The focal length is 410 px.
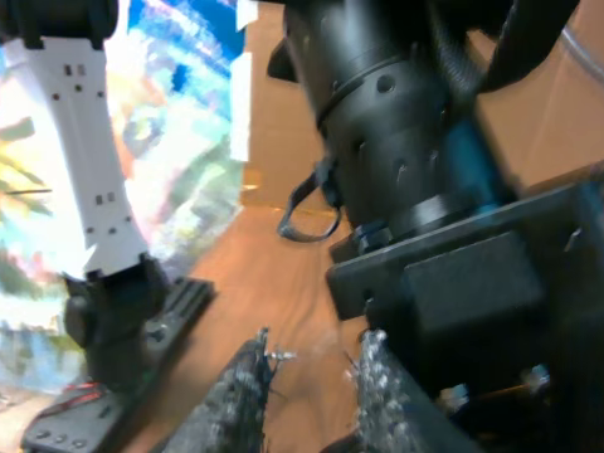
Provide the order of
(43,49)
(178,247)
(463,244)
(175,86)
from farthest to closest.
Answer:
(178,247)
(175,86)
(43,49)
(463,244)

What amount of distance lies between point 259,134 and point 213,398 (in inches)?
34.06

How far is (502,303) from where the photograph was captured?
0.279 ft

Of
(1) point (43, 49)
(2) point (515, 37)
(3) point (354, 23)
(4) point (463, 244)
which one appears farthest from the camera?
(1) point (43, 49)

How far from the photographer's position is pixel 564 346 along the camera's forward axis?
98mm

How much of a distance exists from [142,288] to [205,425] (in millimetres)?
348

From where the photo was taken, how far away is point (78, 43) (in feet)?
1.04

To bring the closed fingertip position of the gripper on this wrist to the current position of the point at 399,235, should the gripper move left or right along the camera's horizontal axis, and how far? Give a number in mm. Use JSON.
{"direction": "right", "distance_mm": 27}

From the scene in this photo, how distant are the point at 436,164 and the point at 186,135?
89.4cm

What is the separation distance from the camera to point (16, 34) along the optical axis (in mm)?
290

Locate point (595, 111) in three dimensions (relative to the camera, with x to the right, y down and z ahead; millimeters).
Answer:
(544, -213, 744)

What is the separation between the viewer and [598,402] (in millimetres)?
102

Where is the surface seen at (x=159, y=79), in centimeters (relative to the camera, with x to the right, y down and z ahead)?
(-31.4, -32.2, 89.4)

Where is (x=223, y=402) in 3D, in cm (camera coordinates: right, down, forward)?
(-1.4, 3.0, 7.0)

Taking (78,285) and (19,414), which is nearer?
(78,285)

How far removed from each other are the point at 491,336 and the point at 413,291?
0.03 m

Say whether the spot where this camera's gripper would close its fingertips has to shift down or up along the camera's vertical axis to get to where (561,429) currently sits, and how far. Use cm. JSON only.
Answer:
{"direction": "down", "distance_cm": 2.0}

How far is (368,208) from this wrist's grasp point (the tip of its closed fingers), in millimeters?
53

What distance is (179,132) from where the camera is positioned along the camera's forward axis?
936 millimetres

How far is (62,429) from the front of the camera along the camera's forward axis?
1.236 feet

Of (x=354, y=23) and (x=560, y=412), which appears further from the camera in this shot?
(x=354, y=23)

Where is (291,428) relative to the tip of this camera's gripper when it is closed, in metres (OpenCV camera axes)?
(-0.012, 0.179, 0.335)

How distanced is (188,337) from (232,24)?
2.032ft

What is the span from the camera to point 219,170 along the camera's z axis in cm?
95.5

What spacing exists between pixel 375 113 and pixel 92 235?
0.30m

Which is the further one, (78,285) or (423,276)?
(78,285)

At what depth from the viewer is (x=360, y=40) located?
5.09 inches
